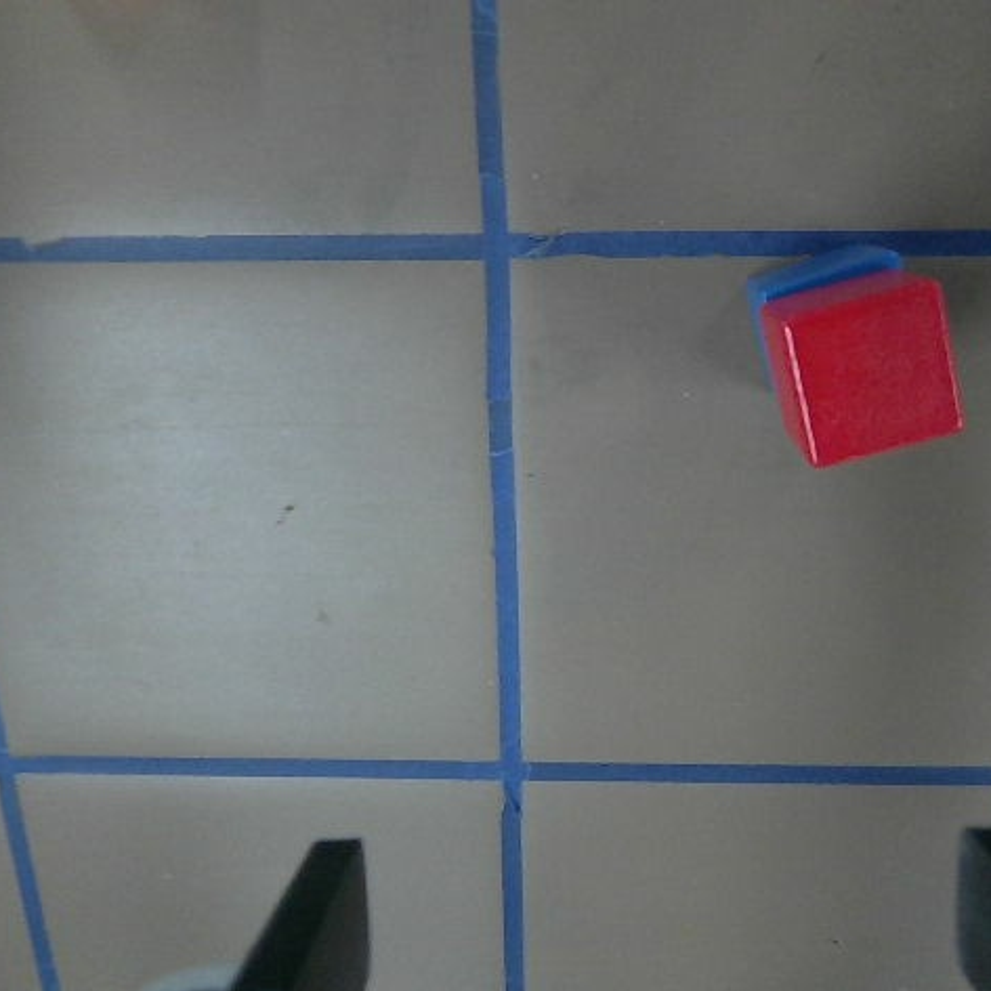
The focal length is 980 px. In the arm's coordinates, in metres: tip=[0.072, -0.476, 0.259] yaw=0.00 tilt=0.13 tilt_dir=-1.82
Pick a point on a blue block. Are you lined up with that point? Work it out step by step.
Blue block: pixel (857, 261)
Spot straight below the gripper: (631, 494)
Offset right in the image: about 0.079 m
Offset up in the image: about 0.095 m
Image right, in the arm's axes = (cos(yaw), sin(yaw)) = (cos(0.00), sin(0.00)) = (1.000, 0.000)
Image up, in the arm's axes = (-sin(yaw), cos(yaw)) = (0.000, 1.000)
Move = offset right * image right + offset up * image up = 0.079 * (1.000, 0.000) + 0.095 * (0.000, 1.000) = (0.079, 0.095) m
Goal = tip + move = (0.072, -0.476) + (0.079, 0.095) = (0.151, -0.381) m
Length of the move = sqrt(0.079^2 + 0.095^2) = 0.124 m
Lined up (within 0.02 m)? 0.124 >= 0.02, so no
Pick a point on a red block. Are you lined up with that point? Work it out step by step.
Red block: pixel (861, 355)
Spot straight below the gripper: (631, 494)
Offset right in the image: about 0.070 m
Offset up in the image: about 0.066 m
Image right, in the arm's axes = (cos(yaw), sin(yaw)) = (cos(0.00), sin(0.00)) = (1.000, 0.000)
Image up, in the arm's axes = (-sin(yaw), cos(yaw)) = (0.000, 1.000)
Move = offset right * image right + offset up * image up = 0.070 * (1.000, 0.000) + 0.066 * (0.000, 1.000) = (0.070, 0.066) m
Goal = tip + move = (0.072, -0.476) + (0.070, 0.066) = (0.142, -0.410) m
Length of the move = sqrt(0.070^2 + 0.066^2) = 0.096 m
Lined up (within 0.02 m)? 0.096 >= 0.02, so no
